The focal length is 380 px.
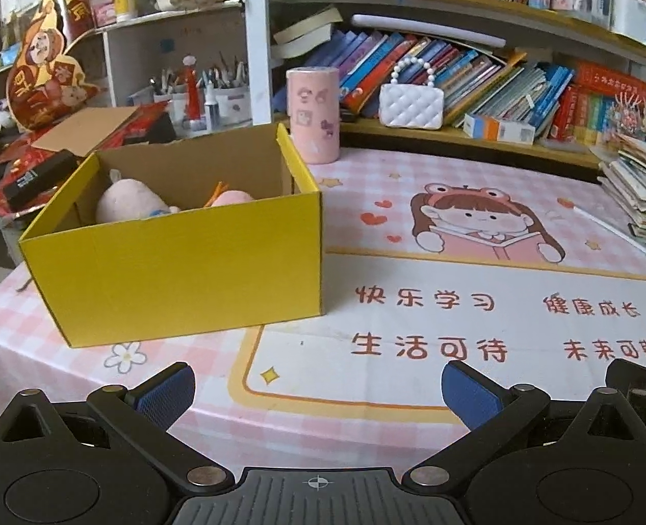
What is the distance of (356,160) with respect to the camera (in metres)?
0.653

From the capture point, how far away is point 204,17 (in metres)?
0.862

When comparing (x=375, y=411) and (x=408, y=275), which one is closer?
(x=375, y=411)

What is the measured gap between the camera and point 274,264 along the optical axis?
28.7cm

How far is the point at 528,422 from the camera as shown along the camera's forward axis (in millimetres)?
74

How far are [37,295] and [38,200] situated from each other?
29.4cm

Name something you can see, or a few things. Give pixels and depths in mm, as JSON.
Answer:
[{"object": "yellow cardboard box", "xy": [176, 268], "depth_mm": 267}, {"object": "pale pink plush toy", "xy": [130, 204], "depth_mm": 359}, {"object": "upright pink cylinder", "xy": [314, 115], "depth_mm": 587}]

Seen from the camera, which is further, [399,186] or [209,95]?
[209,95]

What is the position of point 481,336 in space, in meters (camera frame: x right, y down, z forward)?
(0.138, 0.064, 0.309)

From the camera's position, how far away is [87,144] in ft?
2.098

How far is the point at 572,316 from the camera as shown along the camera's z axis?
0.327 meters

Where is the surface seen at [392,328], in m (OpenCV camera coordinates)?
(0.060, 0.056, 0.321)

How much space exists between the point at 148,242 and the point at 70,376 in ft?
0.493

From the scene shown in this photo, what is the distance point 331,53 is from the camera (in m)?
0.700

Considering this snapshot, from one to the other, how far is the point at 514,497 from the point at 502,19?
2.811 feet

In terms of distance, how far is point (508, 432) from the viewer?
0.071 meters

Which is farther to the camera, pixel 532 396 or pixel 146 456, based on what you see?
pixel 532 396

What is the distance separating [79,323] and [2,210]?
1.595ft
